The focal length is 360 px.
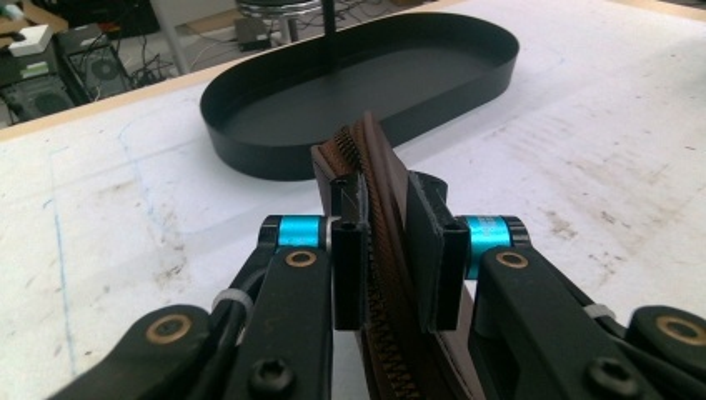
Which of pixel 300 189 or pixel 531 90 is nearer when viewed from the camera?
pixel 300 189

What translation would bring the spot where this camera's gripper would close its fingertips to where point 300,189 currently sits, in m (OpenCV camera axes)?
(-0.045, -0.015, 0.132)

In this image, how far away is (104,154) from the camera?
0.942 feet

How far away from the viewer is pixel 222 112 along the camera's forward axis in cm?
30.9

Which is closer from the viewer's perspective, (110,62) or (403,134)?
(403,134)

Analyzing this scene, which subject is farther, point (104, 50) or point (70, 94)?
point (104, 50)

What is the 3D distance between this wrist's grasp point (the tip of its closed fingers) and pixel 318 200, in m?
0.128

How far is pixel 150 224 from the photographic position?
0.750ft

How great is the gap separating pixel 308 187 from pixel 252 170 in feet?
0.139

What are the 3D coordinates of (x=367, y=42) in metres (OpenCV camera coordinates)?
(0.015, -0.169, 0.386)

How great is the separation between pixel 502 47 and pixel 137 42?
2.350m

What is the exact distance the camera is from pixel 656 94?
0.312 meters

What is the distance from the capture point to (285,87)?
1.125ft

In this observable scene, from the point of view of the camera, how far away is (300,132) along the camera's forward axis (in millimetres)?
293

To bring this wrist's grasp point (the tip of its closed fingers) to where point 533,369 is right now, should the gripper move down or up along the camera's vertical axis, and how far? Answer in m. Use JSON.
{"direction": "down", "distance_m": 0.018}

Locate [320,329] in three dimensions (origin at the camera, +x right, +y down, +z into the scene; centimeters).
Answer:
(-0.5, 2.1, 5.8)

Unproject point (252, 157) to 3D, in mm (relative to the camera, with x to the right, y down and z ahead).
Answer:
(-68, -29, 243)

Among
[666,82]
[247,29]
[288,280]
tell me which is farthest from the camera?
[247,29]

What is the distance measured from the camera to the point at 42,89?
1138 mm

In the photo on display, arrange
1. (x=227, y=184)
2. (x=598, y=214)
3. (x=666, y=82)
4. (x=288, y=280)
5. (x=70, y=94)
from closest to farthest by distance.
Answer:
1. (x=288, y=280)
2. (x=598, y=214)
3. (x=227, y=184)
4. (x=666, y=82)
5. (x=70, y=94)

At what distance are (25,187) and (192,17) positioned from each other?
67.08 inches

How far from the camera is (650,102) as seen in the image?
0.303m

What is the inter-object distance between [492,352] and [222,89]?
302mm

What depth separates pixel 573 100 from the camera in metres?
0.310

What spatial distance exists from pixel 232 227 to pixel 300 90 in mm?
170

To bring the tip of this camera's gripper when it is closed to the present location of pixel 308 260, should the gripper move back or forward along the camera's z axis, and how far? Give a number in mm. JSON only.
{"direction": "back", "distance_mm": 39}

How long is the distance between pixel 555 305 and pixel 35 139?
401 mm
